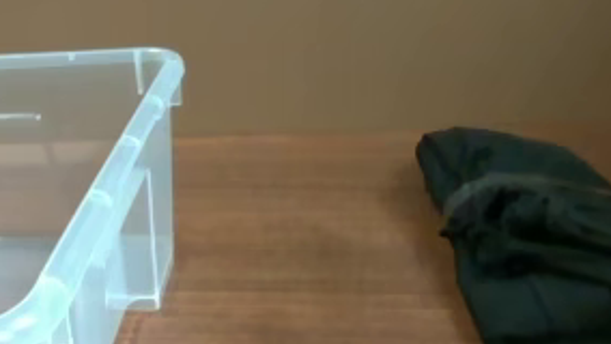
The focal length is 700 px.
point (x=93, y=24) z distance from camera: 56.8 cm
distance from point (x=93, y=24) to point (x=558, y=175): 37.5 cm
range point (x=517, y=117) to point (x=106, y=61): 37.4 cm
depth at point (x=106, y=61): 42.1 cm
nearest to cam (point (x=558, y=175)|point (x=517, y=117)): point (x=558, y=175)
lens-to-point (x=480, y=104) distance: 62.4 cm
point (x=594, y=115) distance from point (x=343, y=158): 23.3 cm
